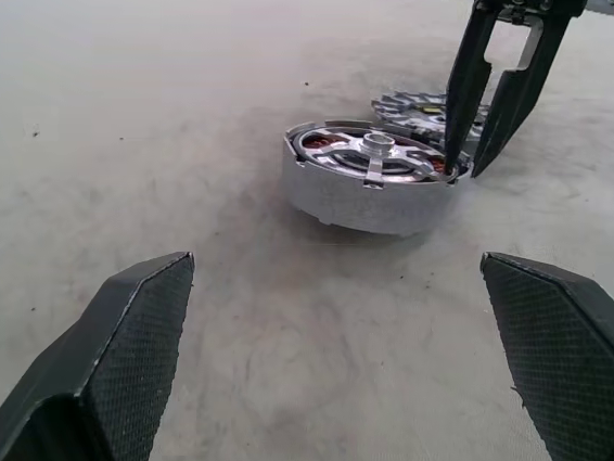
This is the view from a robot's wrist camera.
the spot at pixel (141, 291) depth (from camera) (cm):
7.3
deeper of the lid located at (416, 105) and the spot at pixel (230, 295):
lid located at (416, 105)
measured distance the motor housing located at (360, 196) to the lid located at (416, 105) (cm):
12.4
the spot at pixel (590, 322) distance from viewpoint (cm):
6.7
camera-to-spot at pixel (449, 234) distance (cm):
20.6
